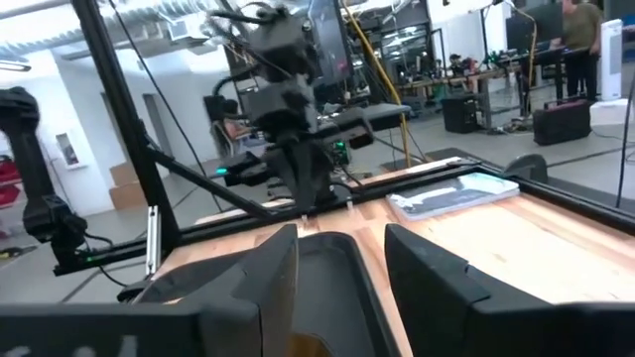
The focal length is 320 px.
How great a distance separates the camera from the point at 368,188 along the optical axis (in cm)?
77.9

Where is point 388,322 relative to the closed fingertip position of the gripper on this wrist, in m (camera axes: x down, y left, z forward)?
(0.136, -0.069, 0.238)

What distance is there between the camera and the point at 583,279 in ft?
1.149

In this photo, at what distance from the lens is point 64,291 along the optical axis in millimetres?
2782

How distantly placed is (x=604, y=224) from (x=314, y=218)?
1.584 feet

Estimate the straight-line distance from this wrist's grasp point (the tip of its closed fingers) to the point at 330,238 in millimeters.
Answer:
459

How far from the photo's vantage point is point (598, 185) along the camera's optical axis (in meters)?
2.229

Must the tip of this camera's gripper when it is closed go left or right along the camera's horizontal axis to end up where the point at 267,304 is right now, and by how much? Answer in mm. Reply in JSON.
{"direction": "left", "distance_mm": 20}

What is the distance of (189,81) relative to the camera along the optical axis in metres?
5.121

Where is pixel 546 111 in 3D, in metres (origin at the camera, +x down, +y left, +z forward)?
(-0.709, -2.374, 3.268)

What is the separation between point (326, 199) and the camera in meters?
0.734

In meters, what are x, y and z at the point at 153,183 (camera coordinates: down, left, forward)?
(0.008, 0.354, 0.698)

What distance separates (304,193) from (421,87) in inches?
208.92

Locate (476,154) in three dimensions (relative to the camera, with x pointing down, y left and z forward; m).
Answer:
(-0.291, -1.791, 3.545)

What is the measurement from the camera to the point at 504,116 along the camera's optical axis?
13.900 feet

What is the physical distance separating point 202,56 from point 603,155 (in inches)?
203.75

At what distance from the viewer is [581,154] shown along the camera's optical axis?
2852mm

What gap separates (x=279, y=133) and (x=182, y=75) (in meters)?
5.395

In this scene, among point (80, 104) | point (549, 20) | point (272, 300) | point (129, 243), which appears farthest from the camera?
point (80, 104)

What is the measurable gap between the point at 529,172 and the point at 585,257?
29.1cm

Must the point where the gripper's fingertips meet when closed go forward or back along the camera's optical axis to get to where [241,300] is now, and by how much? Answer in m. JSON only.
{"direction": "back", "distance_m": 0.051}

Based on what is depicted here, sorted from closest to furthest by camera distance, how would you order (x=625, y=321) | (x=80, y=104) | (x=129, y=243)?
1. (x=625, y=321)
2. (x=129, y=243)
3. (x=80, y=104)

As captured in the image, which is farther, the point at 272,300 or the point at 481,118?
the point at 481,118

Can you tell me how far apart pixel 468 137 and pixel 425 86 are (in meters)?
1.247

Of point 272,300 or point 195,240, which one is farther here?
point 195,240

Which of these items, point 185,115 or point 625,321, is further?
point 185,115

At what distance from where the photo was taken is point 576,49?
3546 mm
